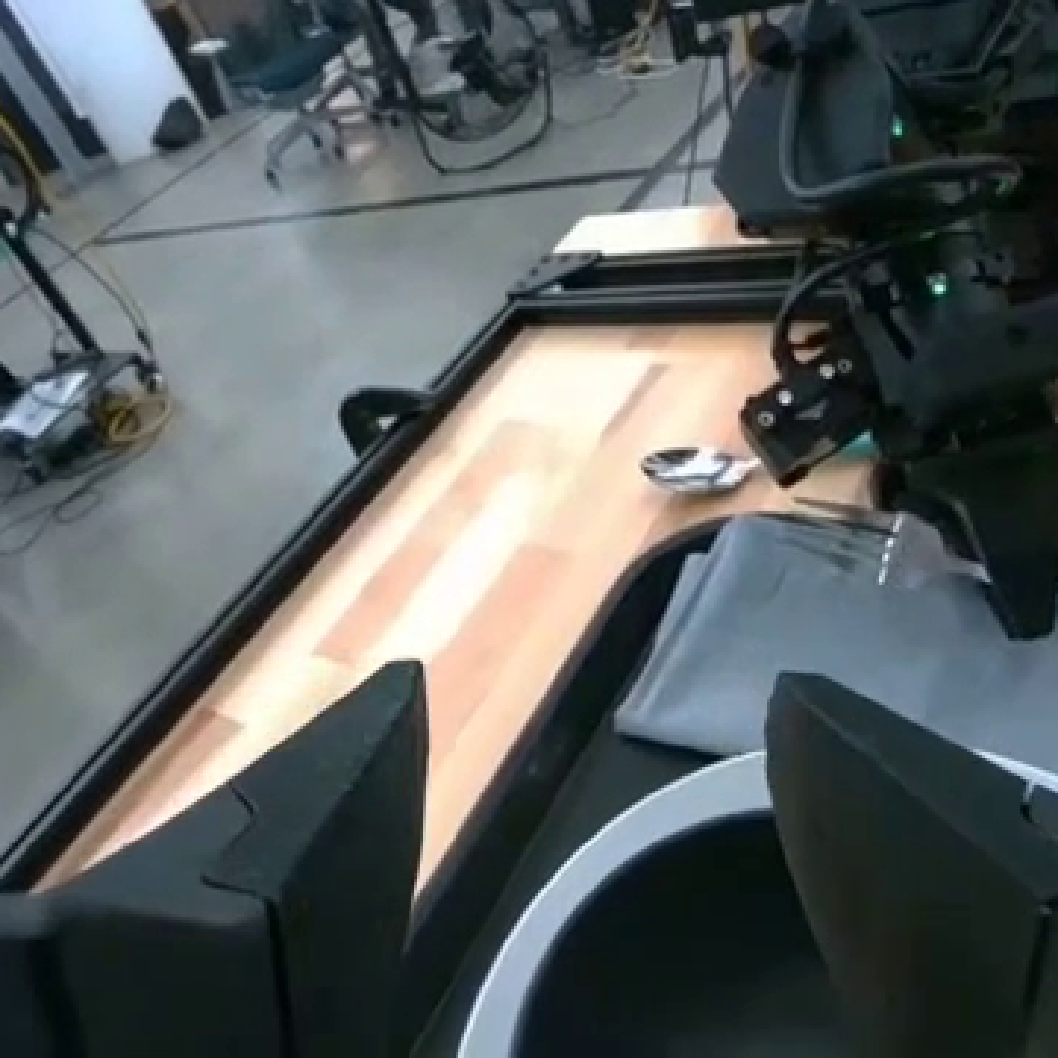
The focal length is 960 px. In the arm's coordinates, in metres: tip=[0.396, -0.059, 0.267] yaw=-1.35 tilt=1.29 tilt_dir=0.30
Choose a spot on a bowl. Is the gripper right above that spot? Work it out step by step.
Bowl: at (742, 880)
Spot straight below the gripper: below the picture
Offset right in the picture ≈ 0.009 m
Offset up in the picture ≈ 0.098 m
Picture right, in the arm's axes = (cos(yaw), sin(yaw)) = (cos(-1.35), sin(-1.35)) = (0.219, -0.976)
Picture up, in the arm's axes = (-sin(yaw), cos(yaw)) = (0.976, 0.219)
Move = offset right · picture right + offset up · picture up = 0.009 · (0.219, -0.976) + 0.098 · (0.976, 0.219) = (0.098, 0.013) m
Goal = tip + move = (0.396, -0.059) + (0.098, 0.013) = (0.494, -0.046) m
Length of the move = √(0.098² + 0.013²) = 0.099 m
Lined up (within 0.02 m)? 0.099 ≥ 0.02, so no
